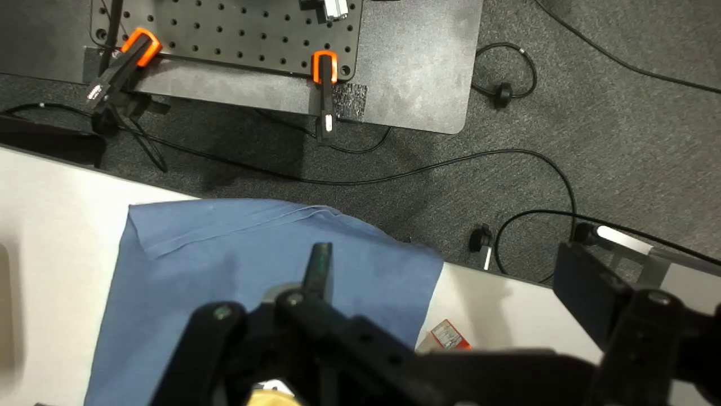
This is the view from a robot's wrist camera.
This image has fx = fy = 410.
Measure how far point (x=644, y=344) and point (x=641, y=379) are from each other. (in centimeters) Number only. 1.4
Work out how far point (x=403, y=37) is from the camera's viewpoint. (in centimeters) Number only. 52.4
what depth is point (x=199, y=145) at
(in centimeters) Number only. 128.0
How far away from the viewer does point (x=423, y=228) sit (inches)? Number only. 53.0
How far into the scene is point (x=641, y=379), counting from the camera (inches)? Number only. 3.1
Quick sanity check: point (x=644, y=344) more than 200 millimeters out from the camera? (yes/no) no
